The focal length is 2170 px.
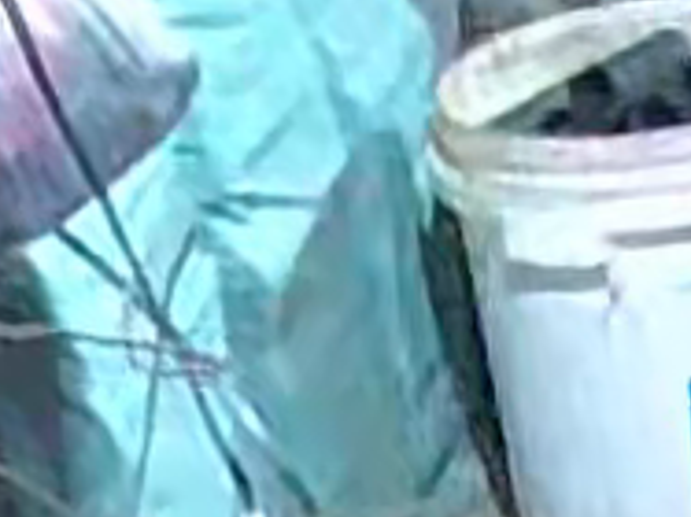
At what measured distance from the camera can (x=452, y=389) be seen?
2.058m

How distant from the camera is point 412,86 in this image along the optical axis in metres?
2.008

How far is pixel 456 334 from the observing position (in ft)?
6.815

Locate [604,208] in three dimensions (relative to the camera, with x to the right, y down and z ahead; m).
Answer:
(0.211, -0.041, 1.765)

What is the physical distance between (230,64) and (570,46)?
348mm

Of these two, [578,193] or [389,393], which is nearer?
[578,193]

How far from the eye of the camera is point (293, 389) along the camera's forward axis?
1.726 m

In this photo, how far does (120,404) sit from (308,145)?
13.15 inches

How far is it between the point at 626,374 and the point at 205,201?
0.384 meters

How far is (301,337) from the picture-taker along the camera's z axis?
1.774 meters

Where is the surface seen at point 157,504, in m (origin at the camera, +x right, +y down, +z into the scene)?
(-0.139, 0.181, 1.601)

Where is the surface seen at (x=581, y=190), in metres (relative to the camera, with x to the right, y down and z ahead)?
(0.192, -0.056, 1.756)

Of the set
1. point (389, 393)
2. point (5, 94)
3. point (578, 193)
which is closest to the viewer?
point (5, 94)

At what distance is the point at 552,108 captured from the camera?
1.845 meters

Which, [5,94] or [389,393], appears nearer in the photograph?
[5,94]

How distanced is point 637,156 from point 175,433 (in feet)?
1.496

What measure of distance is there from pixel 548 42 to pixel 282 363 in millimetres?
428

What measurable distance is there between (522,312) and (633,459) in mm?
158

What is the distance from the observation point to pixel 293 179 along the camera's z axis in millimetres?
1794

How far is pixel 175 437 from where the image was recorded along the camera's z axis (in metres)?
1.589

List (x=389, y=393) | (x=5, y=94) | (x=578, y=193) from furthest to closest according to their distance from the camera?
(x=389, y=393)
(x=578, y=193)
(x=5, y=94)

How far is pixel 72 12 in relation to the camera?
1.163 metres
